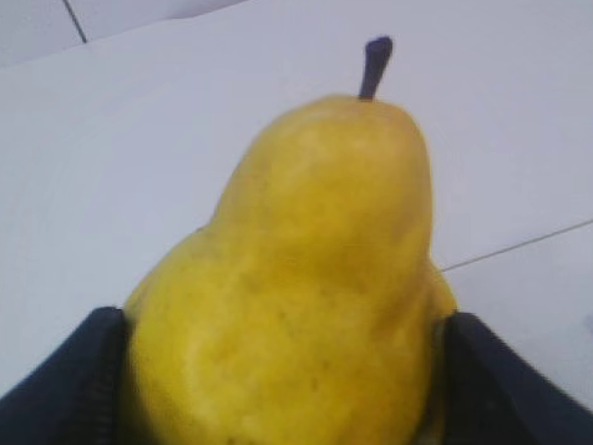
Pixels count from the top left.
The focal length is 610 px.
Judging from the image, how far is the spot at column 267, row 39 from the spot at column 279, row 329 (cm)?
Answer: Approximately 70.7cm.
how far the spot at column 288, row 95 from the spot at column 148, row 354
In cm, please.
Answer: Approximately 57.8cm.
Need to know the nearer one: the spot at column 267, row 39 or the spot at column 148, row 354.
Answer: The spot at column 148, row 354.
